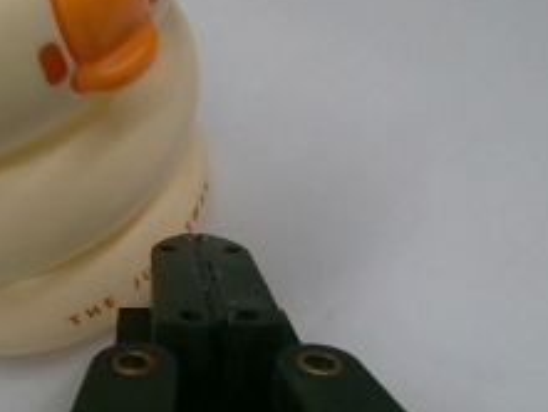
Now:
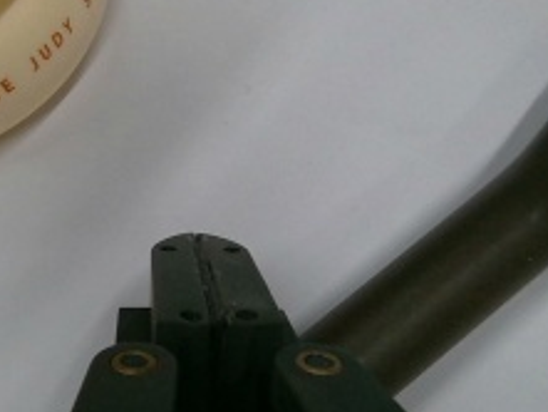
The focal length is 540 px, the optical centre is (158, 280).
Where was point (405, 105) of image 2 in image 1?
[482, 349]
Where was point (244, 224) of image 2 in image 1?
out of view
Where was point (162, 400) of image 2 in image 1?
on the gripper
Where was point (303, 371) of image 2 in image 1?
on the gripper
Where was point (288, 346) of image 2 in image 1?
on the gripper
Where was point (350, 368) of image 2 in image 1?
on the gripper
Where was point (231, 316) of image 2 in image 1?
on the gripper
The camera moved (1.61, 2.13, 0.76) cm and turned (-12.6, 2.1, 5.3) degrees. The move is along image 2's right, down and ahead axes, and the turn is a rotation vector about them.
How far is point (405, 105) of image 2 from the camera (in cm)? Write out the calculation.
Match in image 1: (482, 349)
Lens distortion: small
Without the rotation = (482, 349) rotated by (12.6, -2.1, -5.3) degrees = (456, 201)
Shift in y = 201 - 105 = 96 px
Pixels from centre = 201 - 280 = -79 px
Depth = (focal length × move down - pixels from centre × move ahead) / shift = (540 × 2.13 - (-79) × 0.76) / 96 = (1150.2 - (-60.04)) / 96 = 1210.24 / 96 = 12.6 cm
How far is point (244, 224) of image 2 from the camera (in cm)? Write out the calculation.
Match in image 1: out of view, so can't triangulate
Depth ≈ 12.0 cm
